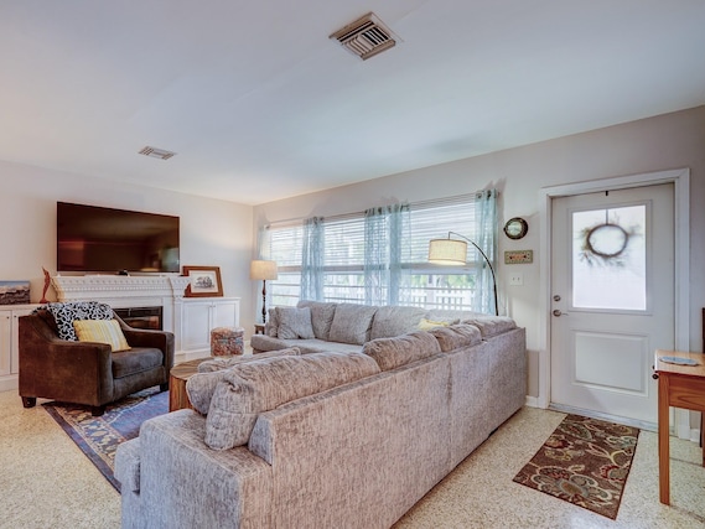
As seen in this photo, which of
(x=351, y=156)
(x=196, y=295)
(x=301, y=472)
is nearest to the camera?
(x=301, y=472)

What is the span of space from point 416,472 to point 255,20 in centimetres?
238

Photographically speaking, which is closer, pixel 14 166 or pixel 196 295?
pixel 14 166

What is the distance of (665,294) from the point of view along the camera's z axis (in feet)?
9.65

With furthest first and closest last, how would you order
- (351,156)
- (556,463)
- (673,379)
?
(351,156)
(556,463)
(673,379)

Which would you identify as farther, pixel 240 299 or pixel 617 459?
pixel 240 299

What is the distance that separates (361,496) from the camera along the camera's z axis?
1.51 metres

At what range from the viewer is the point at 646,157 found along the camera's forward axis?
9.67 feet

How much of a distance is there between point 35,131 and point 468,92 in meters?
3.61

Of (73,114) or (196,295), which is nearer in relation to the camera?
(73,114)

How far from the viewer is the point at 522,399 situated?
331 cm

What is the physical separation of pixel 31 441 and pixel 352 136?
340 cm

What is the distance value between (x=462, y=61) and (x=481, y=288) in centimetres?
219

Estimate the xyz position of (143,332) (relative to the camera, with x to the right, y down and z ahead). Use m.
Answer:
(-2.18, 0.71, 3.89)

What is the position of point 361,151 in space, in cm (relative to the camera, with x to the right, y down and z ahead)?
(9, -114, 377)

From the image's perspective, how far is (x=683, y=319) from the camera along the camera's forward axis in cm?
276

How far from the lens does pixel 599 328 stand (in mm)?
3230

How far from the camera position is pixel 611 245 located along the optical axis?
3189mm

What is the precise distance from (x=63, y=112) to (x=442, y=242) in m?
3.22

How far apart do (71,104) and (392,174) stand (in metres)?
3.12

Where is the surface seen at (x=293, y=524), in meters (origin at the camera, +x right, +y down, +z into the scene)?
(-0.20, 0.85, 1.23)

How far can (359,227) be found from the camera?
489cm

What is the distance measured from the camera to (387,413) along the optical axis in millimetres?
1652
